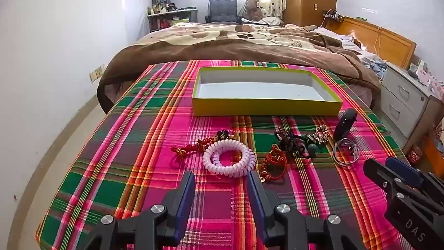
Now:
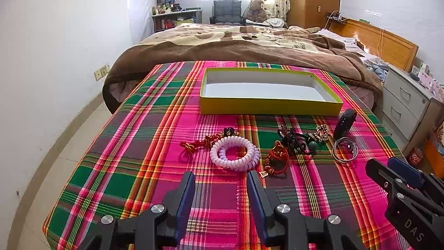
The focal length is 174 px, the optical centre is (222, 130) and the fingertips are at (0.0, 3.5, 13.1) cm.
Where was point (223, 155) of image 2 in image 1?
[216, 160]
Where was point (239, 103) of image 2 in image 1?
[234, 103]
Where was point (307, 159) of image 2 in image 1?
[306, 162]
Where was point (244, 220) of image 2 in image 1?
[240, 230]
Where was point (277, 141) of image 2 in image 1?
[274, 144]
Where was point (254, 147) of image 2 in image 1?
[250, 152]
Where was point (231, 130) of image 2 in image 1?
[225, 133]
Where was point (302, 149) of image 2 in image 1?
[301, 152]
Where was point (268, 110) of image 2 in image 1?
[264, 111]
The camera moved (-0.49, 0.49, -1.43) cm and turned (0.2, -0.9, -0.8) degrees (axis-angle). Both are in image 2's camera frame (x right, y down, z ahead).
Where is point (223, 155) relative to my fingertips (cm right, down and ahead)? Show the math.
In image 1: (216, 160)
Lens distortion: small
With the camera's turn undone = (216, 160) rotated by (-0.2, 0.9, 0.8) degrees = (218, 161)
Shift in y = 161 − 155 = 6 px, too small to triangulate
Depth by eye ≈ 21.9 cm
Right of the camera = (x − centre x) × depth ÷ focal length = (223 − 222) × 21.9 ÷ 174 = 0.1 cm
Down from the camera = (y − centre y) × depth ÷ focal length = (155 − 130) × 21.9 ÷ 174 = 3.1 cm
From the fingertips = (right, down, depth) − fingertips = (0.1, 3.1, 21.9) − (0.0, 3.5, 13.1) = (0.1, -0.4, 8.8) cm
Between the fingers? no
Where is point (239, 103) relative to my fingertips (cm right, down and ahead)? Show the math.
In image 1: (234, 103)
Lens distortion: small
With the camera's turn undone = (234, 103) rotated by (-0.2, 0.9, 0.8) degrees = (237, 104)
Shift in x = 237 − 239 = -2 px, too small to triangulate
Depth by eye ≈ 28.2 cm
Right of the camera ≈ 2.9 cm
Down from the camera ≈ -4.5 cm
From the fingertips = (right, down, depth) − fingertips = (2.9, -4.5, 28.2) − (0.0, 3.5, 13.1) = (2.9, -8.0, 15.1) cm
Between the fingers? no
